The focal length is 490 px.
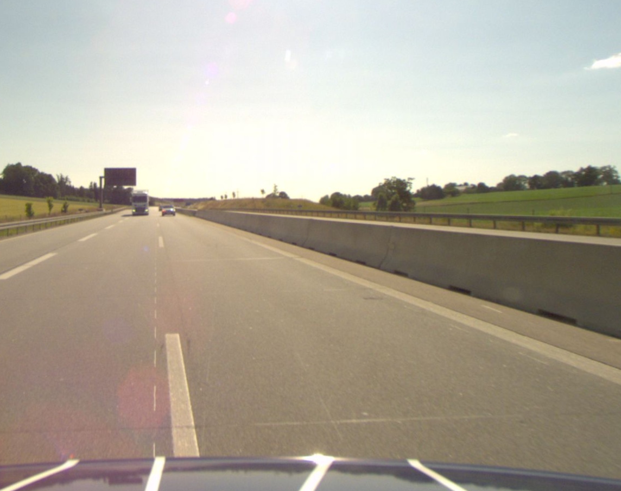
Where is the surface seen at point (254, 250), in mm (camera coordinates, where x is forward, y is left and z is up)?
(16804, 1976, -170)

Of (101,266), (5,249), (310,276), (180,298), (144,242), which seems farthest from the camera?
(144,242)

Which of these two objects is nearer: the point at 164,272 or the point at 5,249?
the point at 164,272

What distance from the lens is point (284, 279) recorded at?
1079cm

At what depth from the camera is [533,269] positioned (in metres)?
8.15

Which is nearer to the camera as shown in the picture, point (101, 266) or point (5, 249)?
point (101, 266)

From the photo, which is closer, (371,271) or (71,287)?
(71,287)

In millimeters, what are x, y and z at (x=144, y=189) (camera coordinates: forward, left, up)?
(72929, 25740, 8568)

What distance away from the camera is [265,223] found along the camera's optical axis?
81.0 feet

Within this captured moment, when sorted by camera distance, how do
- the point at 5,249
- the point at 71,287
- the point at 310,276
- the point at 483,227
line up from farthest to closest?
the point at 483,227 > the point at 5,249 > the point at 310,276 > the point at 71,287

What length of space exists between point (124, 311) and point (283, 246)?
11.6 m

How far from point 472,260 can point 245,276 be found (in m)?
4.33

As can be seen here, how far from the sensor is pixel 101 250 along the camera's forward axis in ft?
55.6

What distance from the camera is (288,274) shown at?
11588 mm

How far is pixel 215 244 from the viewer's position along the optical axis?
19201 mm

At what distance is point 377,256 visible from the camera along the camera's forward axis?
12.7 meters

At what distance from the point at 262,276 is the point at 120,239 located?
13.4 m

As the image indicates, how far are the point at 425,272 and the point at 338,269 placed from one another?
7.95 feet

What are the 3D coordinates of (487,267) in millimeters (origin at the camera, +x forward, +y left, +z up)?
(9060, -2582, -313)

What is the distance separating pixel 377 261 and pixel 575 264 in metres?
5.30

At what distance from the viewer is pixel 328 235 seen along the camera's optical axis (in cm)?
1601

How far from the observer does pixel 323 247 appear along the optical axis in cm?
1631

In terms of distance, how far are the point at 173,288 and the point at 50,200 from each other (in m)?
50.8
